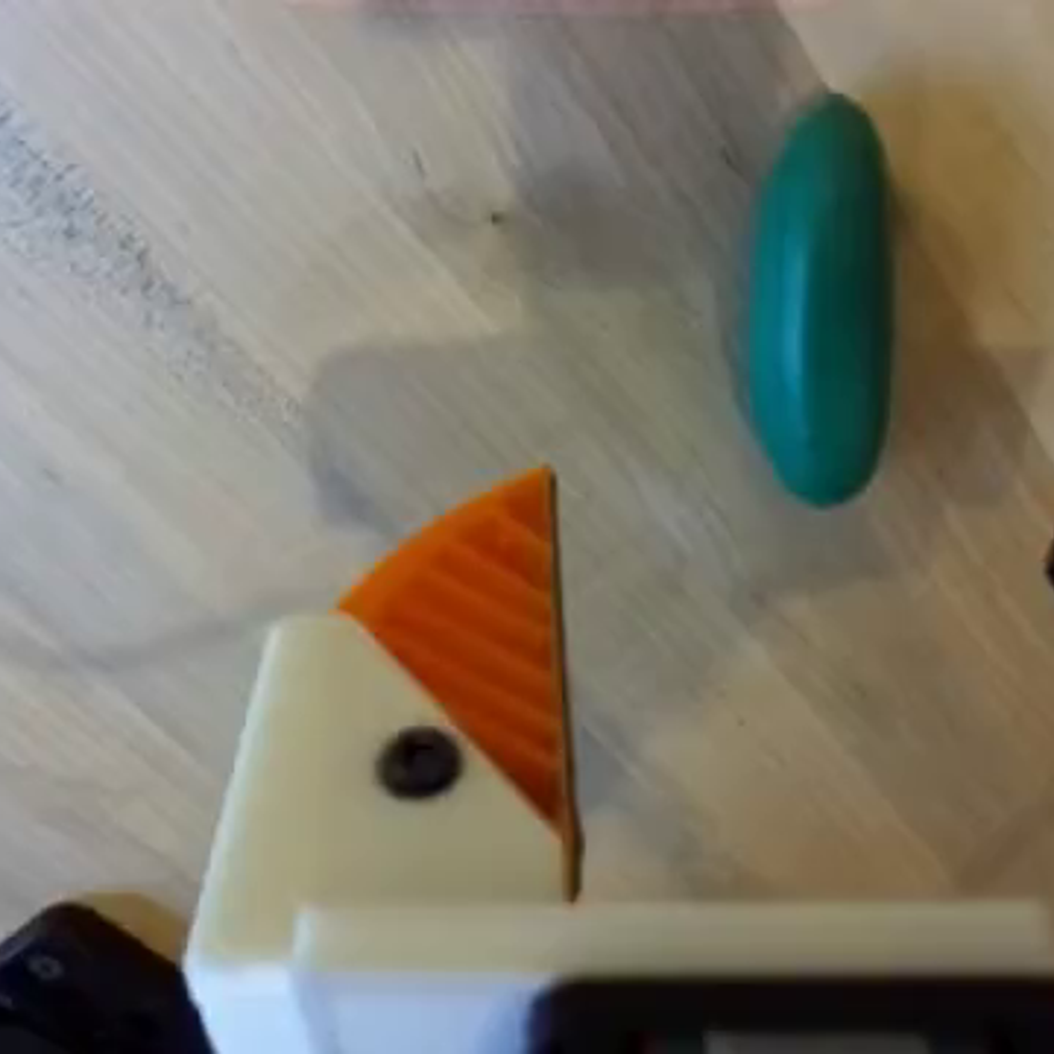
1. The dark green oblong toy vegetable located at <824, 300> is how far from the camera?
Approximately 22.9 cm.
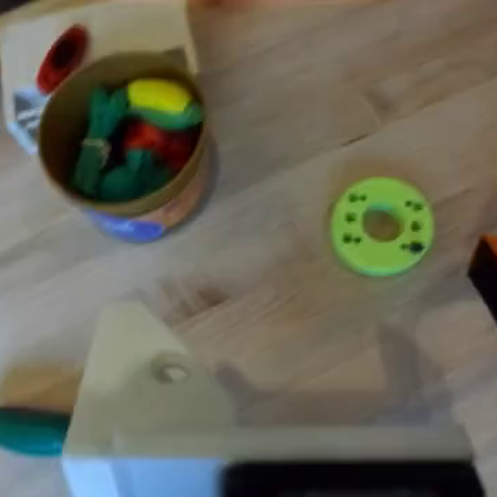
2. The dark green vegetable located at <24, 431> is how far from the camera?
Approximately 41.1 cm.
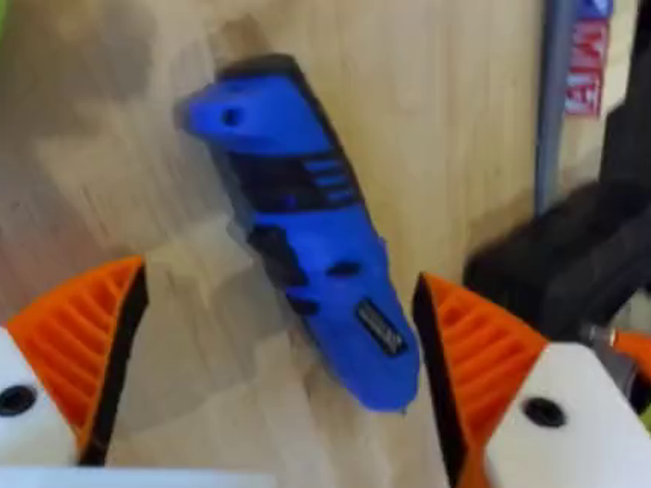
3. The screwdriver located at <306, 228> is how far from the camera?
Approximately 21.4 cm.
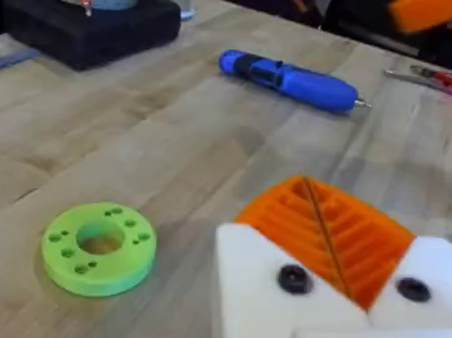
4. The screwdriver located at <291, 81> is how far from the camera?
Approximately 62.6 cm.
